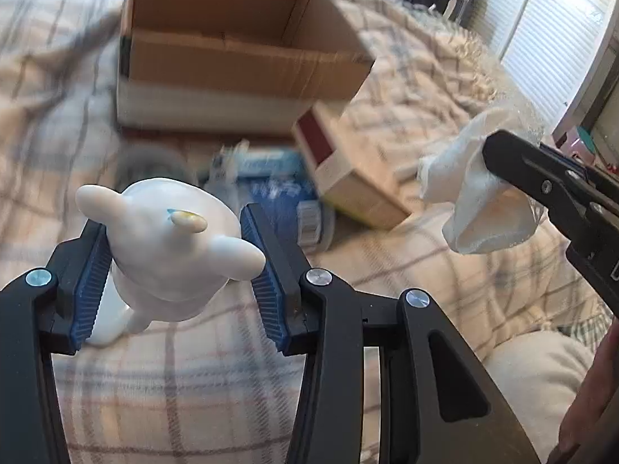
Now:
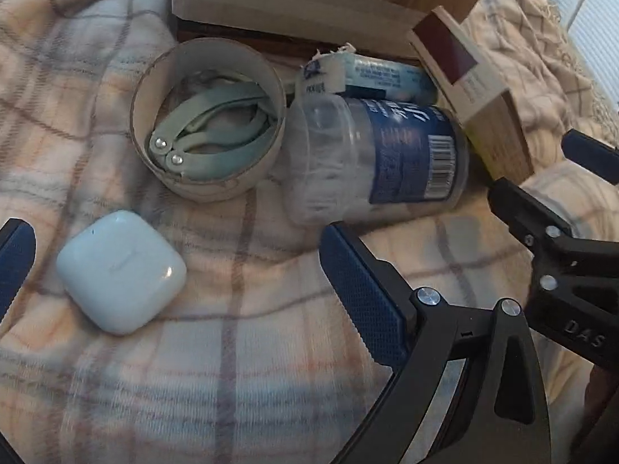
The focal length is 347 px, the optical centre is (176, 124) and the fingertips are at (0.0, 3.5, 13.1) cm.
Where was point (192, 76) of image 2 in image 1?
[135, 167]
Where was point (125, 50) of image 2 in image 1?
[84, 150]
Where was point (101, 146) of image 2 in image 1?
[74, 223]
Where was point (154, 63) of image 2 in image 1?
[106, 163]
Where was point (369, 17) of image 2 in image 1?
[267, 109]
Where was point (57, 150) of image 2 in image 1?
[42, 227]
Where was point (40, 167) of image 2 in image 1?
[33, 239]
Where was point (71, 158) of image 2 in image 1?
[53, 232]
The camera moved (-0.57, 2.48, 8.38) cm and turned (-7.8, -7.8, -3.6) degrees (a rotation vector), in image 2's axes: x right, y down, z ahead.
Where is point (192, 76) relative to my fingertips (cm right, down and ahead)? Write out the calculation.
Match in image 1: (135, 167)
Lens distortion: small
Corrected for the turn = (135, 167) rotated by (7.8, 7.8, 3.6) degrees = (181, 118)
Disparity in y = 118 - 76 = 42 px
Pixels from centre = 118 - 124 = -6 px
Depth = (focal length * move down - pixels from centre * move ahead) / disparity = (347 * 2.48 - (-6) * 8.38) / 42 = (860.56 - (-50.28)) / 42 = 910.84 / 42 = 21.7 cm
Right of the camera = (x - centre x) * depth / focal length = (192 - 176) * 21.7 / 347 = 1.0 cm
Down from the camera = (y - centre y) * depth / focal length = (76 - 124) * 21.7 / 347 = -3.0 cm
From the fingertips = (right, down, depth) - fingertips = (1.0, -3.0, 21.7) - (0.0, 3.5, 13.1) = (1.0, -6.5, 8.6) cm
Between the fingers? no
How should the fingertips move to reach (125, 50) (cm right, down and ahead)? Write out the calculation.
Match in image 1: (84, 150)
Lens distortion: small
Corrected for the turn = (84, 150) rotated by (7.8, 7.8, 3.6) degrees = (133, 98)
Disparity in y = 98 - 50 = 48 px
Pixels from centre = 98 - 124 = -26 px
Depth = (focal length * move down - pixels from centre * move ahead) / disparity = (347 * 2.48 - (-26) * 8.38) / 48 = (860.56 - (-217.88)) / 48 = 1078.44 / 48 = 22.5 cm
Right of the camera = (x - centre x) * depth / focal length = (125 - 176) * 22.5 / 347 = -3.3 cm
Down from the camera = (y - centre y) * depth / focal length = (50 - 124) * 22.5 / 347 = -4.8 cm
From the fingertips = (right, down, depth) - fingertips = (-3.3, -4.8, 22.5) - (0.0, 3.5, 13.1) = (-3.3, -8.3, 9.4) cm
Between the fingers? no
